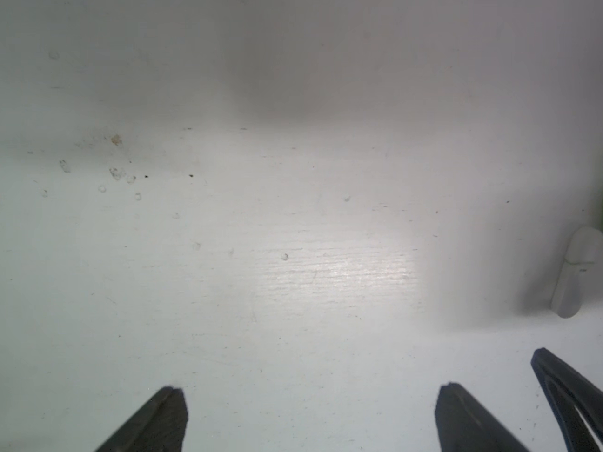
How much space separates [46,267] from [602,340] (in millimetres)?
356

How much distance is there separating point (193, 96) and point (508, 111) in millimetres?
155

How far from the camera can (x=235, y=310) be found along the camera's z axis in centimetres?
18.4

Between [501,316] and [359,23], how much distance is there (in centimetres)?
18.7

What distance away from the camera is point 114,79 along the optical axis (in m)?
0.139

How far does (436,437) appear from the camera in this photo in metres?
0.236

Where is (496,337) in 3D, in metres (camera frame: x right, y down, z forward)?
(0.132, 0.071, 0.206)

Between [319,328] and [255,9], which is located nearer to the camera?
[255,9]

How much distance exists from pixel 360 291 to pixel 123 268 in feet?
0.430

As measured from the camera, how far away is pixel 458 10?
138mm

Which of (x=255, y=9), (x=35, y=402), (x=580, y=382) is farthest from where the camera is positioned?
(x=35, y=402)

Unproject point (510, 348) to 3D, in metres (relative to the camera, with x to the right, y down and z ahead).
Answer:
(0.145, 0.080, 0.210)

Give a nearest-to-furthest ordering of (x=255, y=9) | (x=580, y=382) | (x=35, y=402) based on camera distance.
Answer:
(x=255, y=9)
(x=580, y=382)
(x=35, y=402)

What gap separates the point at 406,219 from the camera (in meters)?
0.171

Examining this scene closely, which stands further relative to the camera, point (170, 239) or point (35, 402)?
point (35, 402)

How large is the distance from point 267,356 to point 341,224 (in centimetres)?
9.3

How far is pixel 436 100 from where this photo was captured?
5.92 inches

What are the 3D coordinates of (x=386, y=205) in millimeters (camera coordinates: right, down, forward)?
(46, -10, 168)

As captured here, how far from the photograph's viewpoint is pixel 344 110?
0.149 meters

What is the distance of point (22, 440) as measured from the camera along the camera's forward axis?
8.05 inches

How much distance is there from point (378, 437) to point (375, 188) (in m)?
0.180

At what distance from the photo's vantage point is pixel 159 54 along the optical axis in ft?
0.450

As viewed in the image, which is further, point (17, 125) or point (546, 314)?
point (546, 314)
